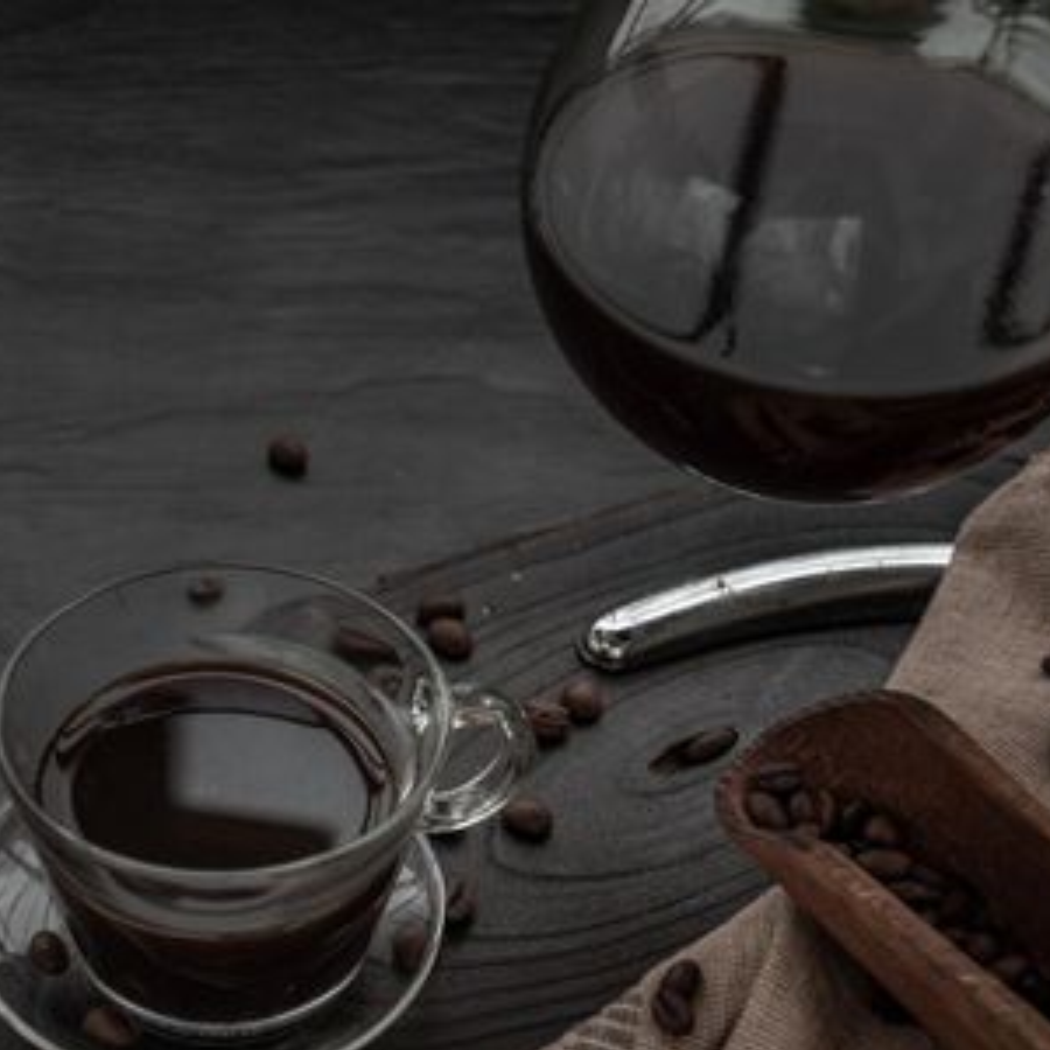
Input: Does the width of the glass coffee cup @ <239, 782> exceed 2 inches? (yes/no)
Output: yes
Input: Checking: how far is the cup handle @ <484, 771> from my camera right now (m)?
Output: 0.891
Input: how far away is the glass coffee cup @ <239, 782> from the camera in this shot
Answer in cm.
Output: 84.9
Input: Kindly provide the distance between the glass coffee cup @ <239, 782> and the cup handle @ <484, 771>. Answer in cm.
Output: 6.4
